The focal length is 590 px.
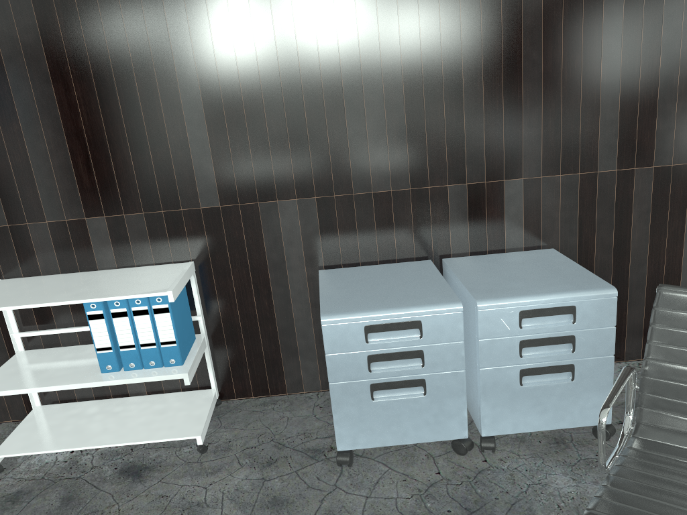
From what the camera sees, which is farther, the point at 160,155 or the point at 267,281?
the point at 267,281

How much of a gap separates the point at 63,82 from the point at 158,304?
911 millimetres

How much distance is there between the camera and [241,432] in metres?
2.42

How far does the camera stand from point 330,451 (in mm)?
2240

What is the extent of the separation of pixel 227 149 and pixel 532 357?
4.49 ft

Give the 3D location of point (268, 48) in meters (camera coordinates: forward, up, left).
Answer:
(2.23, 0.78, 0.28)

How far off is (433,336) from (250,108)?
1106 mm

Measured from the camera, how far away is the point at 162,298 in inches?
84.3

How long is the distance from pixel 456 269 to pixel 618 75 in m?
0.99

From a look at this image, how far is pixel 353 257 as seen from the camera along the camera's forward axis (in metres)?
2.48

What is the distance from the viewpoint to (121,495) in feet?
6.87

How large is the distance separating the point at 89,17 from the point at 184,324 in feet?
3.91

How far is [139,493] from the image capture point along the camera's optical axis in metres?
2.10

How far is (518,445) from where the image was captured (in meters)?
2.18

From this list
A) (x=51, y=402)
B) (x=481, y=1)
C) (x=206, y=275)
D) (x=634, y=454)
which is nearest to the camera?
(x=634, y=454)

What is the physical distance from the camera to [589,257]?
8.30ft

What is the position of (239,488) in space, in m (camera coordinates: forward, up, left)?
(2.08, -0.81, 0.36)

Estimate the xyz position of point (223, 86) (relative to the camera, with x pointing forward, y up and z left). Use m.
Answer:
(2.26, 0.65, 0.46)

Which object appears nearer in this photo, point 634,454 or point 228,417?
point 634,454

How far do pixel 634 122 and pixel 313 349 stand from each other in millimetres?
1616

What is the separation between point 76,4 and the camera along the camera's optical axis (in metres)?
2.16

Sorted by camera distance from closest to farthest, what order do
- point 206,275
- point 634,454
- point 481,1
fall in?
point 634,454 → point 481,1 → point 206,275

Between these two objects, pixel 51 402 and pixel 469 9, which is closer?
pixel 469 9
